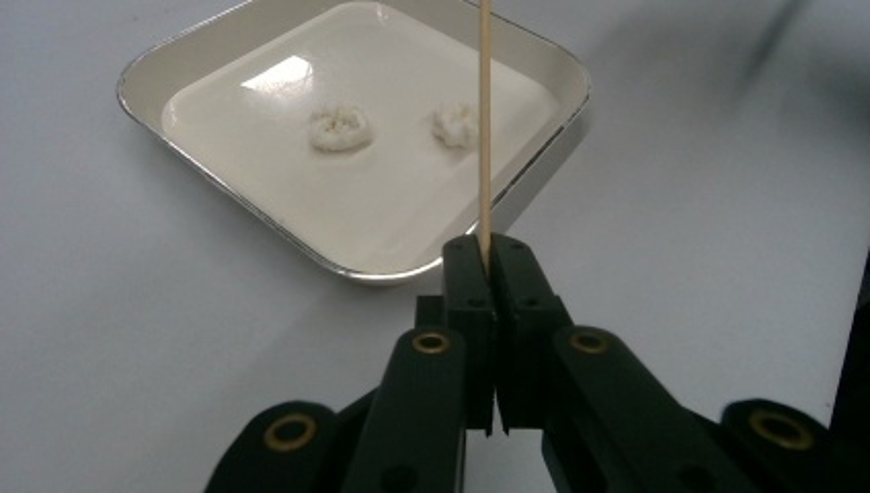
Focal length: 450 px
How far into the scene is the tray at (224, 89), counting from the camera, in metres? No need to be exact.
Around 0.19 m

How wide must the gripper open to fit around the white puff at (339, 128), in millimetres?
Around 23 mm

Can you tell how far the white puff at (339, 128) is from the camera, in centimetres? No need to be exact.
Around 17 cm

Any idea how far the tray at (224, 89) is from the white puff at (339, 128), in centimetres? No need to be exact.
Around 6 cm

